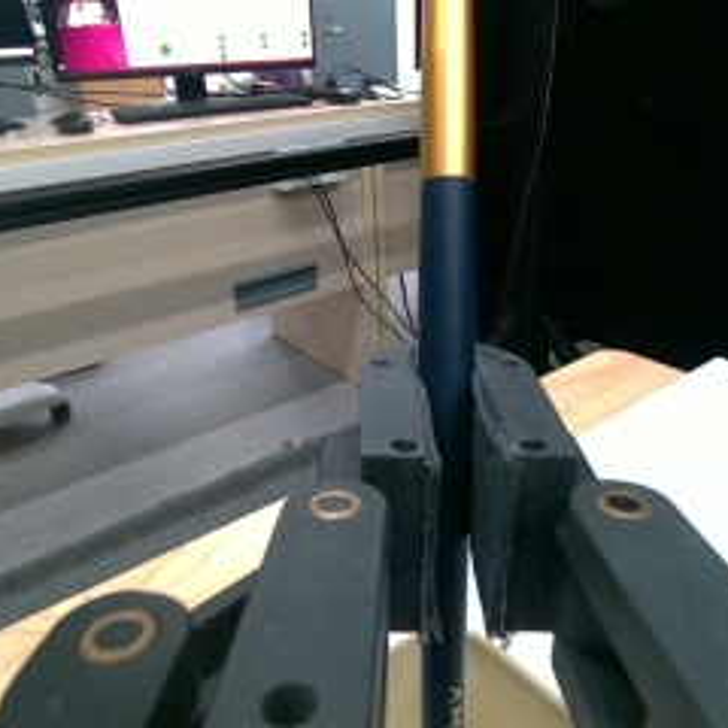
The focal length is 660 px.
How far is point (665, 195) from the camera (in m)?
1.269
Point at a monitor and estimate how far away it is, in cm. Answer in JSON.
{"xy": [116, 37], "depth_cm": 142.3}
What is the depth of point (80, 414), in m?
1.766
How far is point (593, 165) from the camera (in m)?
1.367
